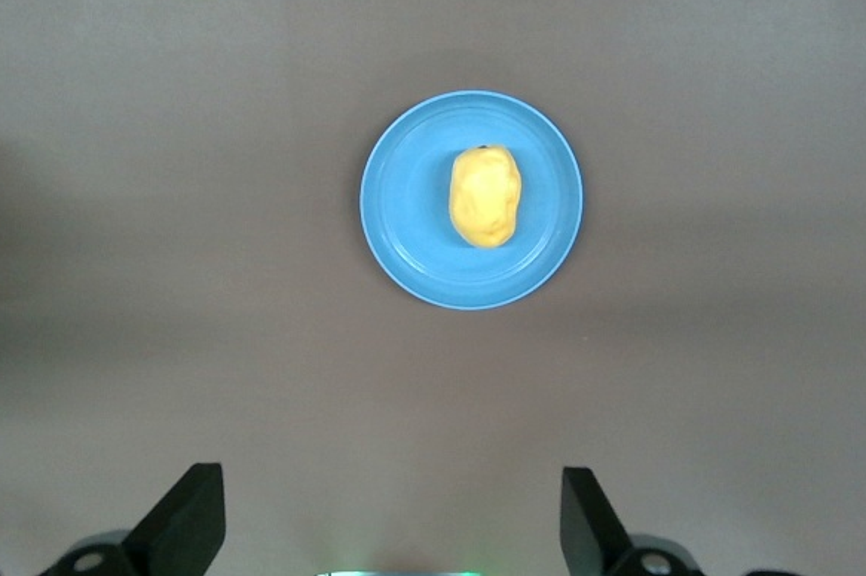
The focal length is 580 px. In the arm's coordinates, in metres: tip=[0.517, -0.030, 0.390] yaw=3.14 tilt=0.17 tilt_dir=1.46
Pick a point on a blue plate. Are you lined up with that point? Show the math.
Blue plate: at (413, 239)
Going straight down, the gripper lands at: (427, 219)
Offset right in the image ≈ -0.013 m
Offset up in the image ≈ -0.019 m
Image right, in the arm's axes = (cos(yaw), sin(yaw)) = (cos(3.14), sin(3.14)) = (-1.000, 0.002)
Image up, in the arm's axes = (-sin(yaw), cos(yaw)) = (-0.002, -1.000)
Move = offset right × image right + offset up × image up = -0.013 × (-1.000, 0.002) + (-0.019) × (-0.002, -1.000) = (0.013, 0.019) m
New position = tip + move = (0.517, -0.030) + (0.013, 0.019) = (0.530, -0.011) m
Distance to move = √(0.013² + 0.019²) = 0.023 m
Lined up (within 0.02 m)? 0.023 ≥ 0.02, so no
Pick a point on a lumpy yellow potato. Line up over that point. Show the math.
Lumpy yellow potato: at (486, 178)
Going straight down, the gripper lands at: (427, 219)
Offset right in the image ≈ 0.050 m
Offset up in the image ≈ 0.043 m
Image right, in the arm's axes = (cos(yaw), sin(yaw)) = (cos(3.14), sin(3.14)) = (-1.000, 0.002)
Image up, in the arm's axes = (-sin(yaw), cos(yaw)) = (-0.002, -1.000)
Move = offset right × image right + offset up × image up = 0.050 × (-1.000, 0.002) + 0.043 × (-0.002, -1.000) = (-0.050, -0.043) m
New position = tip + move = (0.517, -0.030) + (-0.050, -0.043) = (0.467, -0.073) m
Distance to move = √((-0.050)² + (-0.043)²) = 0.066 m
Lined up before moving (within 0.02 m)? 0.066 ≥ 0.02, so no
